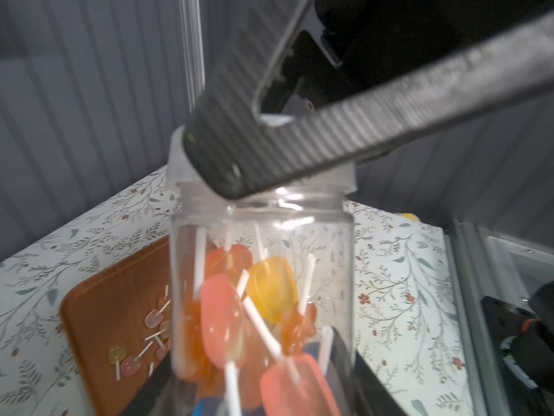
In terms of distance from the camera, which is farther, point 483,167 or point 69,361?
point 483,167

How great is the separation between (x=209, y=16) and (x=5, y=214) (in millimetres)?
576

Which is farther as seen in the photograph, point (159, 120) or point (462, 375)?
point (159, 120)

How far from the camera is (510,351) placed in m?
0.35

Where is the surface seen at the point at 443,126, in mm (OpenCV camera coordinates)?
(31, -15, 47)

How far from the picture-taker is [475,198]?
555mm

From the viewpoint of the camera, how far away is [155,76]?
0.55 m

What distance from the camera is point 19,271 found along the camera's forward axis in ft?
1.16

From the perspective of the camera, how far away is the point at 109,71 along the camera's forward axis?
0.45 m

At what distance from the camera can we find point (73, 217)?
0.46 meters

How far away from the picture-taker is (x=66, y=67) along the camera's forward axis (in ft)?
1.24

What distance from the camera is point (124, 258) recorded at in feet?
1.31

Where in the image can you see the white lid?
[179, 169]

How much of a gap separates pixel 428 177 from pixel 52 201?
2.618 feet

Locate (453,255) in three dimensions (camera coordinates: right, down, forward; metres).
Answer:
(0.356, 0.090, 0.504)

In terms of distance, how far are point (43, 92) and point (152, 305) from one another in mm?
378

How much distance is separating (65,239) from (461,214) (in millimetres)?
850

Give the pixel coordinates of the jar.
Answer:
(261, 223)

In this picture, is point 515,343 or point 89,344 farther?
point 515,343
